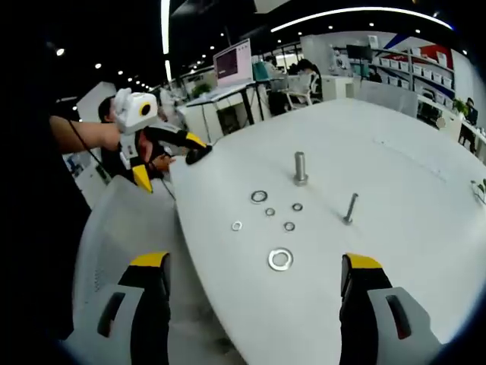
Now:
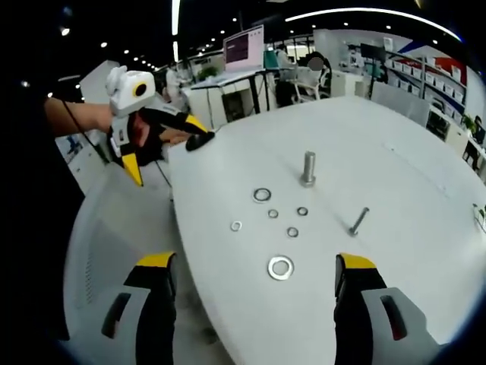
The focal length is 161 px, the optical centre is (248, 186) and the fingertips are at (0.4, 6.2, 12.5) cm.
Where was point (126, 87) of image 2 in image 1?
[133, 107]
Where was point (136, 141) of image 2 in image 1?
[142, 156]
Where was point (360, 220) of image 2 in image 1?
[351, 207]
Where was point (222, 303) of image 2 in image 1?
[227, 299]
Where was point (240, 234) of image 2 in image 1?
[240, 233]
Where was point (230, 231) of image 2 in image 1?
[231, 231]
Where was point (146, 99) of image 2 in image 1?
[151, 118]
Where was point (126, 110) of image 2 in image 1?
[133, 128]
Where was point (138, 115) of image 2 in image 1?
[143, 133]
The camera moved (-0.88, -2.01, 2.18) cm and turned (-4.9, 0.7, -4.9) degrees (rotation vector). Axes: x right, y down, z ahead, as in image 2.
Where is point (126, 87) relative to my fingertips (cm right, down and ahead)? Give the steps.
Match in image 1: (133, 107)
Lens distortion: too large to triangulate
Estimated depth ≈ 13.1 cm
Right of the camera ≈ -15.6 cm
Down from the camera ≈ -12.5 cm
From the fingertips = (right, down, depth) - fingertips = (-15.6, -12.5, 13.1) - (0.4, 6.2, 12.5) = (-16.0, -18.7, 0.6) cm
Is that point where the fingertips would close? no
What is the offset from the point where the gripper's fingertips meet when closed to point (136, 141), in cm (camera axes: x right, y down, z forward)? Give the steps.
Match in image 1: (142, 156)
Lens distortion: too large to triangulate
Estimated depth ≈ 21.0 cm
Right of the camera ≈ -18.4 cm
Down from the camera ≈ -7.4 cm
From the fingertips = (right, down, depth) - fingertips = (-18.4, -7.4, 21.0) - (0.4, 6.2, 12.5) = (-18.8, -13.6, 8.5) cm
Is that point where the fingertips would close? no
